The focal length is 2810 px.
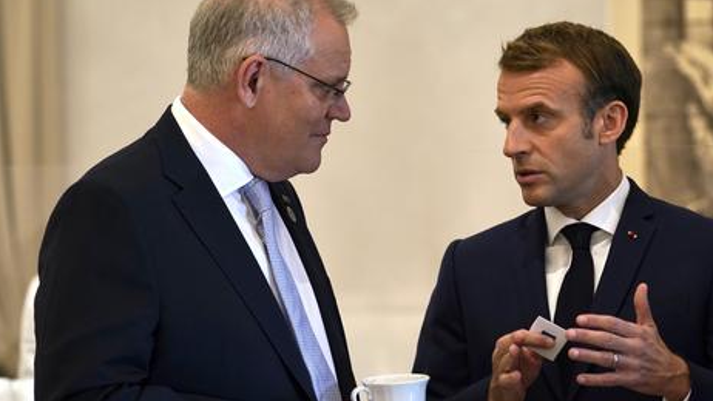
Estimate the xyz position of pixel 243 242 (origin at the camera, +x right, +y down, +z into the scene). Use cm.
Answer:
(-17, 6, 420)

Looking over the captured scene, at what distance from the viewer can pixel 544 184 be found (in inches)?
190

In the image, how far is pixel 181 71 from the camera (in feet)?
41.1

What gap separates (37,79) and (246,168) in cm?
834

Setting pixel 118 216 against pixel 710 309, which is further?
pixel 710 309

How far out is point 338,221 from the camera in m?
12.2

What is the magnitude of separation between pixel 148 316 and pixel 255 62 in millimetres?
538

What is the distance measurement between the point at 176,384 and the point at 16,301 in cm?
825

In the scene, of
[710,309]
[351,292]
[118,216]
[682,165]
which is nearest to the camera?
[118,216]

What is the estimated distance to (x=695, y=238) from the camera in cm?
478

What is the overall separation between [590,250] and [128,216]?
1.15 m

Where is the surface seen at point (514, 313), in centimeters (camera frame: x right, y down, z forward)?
(27, 19, 479)

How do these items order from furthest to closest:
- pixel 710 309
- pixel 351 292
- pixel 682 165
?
pixel 351 292
pixel 682 165
pixel 710 309

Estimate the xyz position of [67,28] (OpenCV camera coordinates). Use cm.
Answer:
(-131, -78, 1274)

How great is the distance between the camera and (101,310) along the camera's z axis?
383 cm

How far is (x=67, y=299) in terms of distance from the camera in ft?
12.7

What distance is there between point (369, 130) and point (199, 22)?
306 inches

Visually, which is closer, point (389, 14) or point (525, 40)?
point (525, 40)

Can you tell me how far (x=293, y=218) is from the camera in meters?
4.72

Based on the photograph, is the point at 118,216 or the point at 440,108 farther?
the point at 440,108

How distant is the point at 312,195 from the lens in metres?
12.3

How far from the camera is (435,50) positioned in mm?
11875

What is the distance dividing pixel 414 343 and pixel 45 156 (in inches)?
76.0
